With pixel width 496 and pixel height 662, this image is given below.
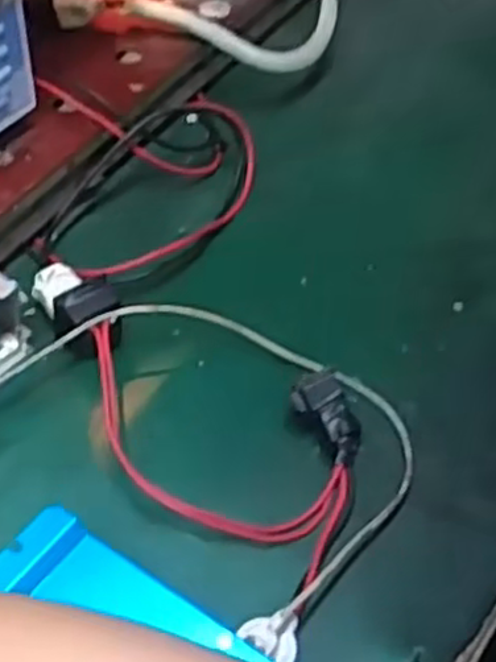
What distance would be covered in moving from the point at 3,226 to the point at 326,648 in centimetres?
35.7

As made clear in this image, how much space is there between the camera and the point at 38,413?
0.549 metres

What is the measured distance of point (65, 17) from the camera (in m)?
0.734

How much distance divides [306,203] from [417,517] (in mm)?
309

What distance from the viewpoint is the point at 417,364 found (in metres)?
0.587

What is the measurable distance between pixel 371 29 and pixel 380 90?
0.080m

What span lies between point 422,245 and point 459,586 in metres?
0.280

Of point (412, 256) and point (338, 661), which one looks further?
point (412, 256)

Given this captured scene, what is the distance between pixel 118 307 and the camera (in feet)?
1.846

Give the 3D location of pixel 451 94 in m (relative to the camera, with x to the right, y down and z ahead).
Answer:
(0.167, -0.194, 0.810)

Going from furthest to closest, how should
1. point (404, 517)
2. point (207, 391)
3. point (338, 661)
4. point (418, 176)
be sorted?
point (418, 176), point (207, 391), point (404, 517), point (338, 661)

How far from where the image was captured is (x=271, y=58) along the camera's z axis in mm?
770

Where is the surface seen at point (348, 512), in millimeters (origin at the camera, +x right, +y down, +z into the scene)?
(57, 104, 497)

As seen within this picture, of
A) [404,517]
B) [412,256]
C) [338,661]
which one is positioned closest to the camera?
[338,661]

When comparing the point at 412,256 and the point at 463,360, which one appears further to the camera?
the point at 412,256

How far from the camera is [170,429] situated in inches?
21.81

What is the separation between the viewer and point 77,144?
2.131 ft

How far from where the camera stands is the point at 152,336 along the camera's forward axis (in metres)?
0.588

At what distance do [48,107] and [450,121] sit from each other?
33.4 centimetres

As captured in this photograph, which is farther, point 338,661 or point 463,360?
point 463,360

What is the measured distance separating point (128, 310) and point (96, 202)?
0.160 meters

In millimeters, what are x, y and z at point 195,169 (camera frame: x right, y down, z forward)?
(-45, -126, 728)

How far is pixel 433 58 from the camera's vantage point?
0.846m
